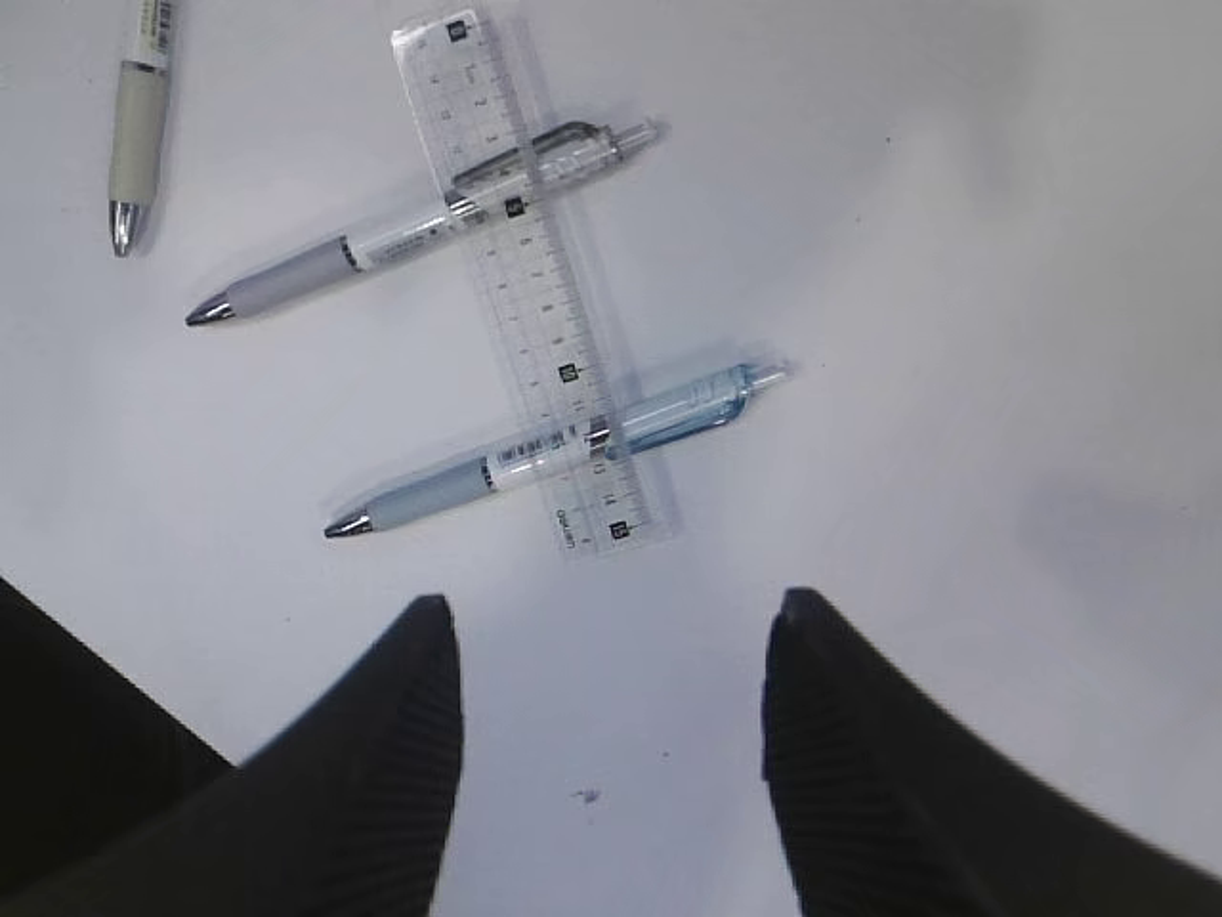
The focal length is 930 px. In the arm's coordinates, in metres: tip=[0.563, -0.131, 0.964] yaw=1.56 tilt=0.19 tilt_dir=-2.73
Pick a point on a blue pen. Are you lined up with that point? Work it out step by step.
Blue pen: pixel (701, 405)
Going straight down, the gripper lands at: (639, 368)
Gap right in the image ≈ 0.019 m
Gap up in the image ≈ -0.010 m
Image right, in the arm's axes = (cos(yaw), sin(yaw)) = (cos(1.56), sin(1.56)) = (0.011, 1.000)
Image up, in the arm's axes = (-sin(yaw), cos(yaw)) = (-1.000, 0.011)
Move = gap right * image right + gap up * image up = 0.019 * (0.011, 1.000) + (-0.010) * (-1.000, 0.011) = (0.010, 0.019) m
Goal = tip + move = (0.563, -0.131) + (0.010, 0.019) = (0.573, -0.112) m
Distance to move = sqrt(0.010^2 + 0.019^2) = 0.021 m
Lined up (within 0.02 m)? 0.021 >= 0.02, so no
